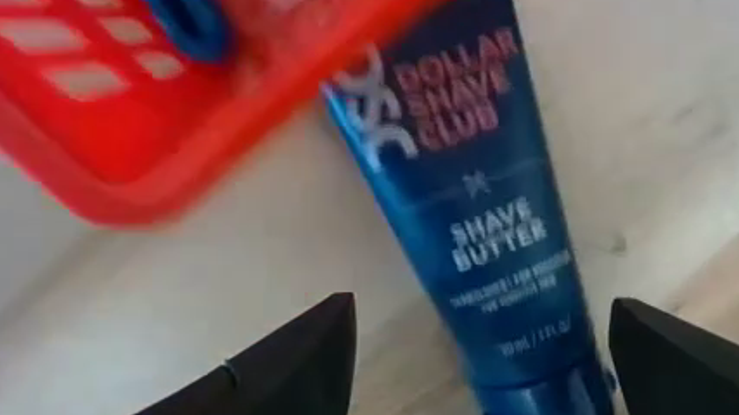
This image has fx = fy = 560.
lateral correction for the blue shave butter tube = 0.3 cm to the left
gripper line to the blue shave butter tube, vertical (wrist cam) = 1.7 cm up
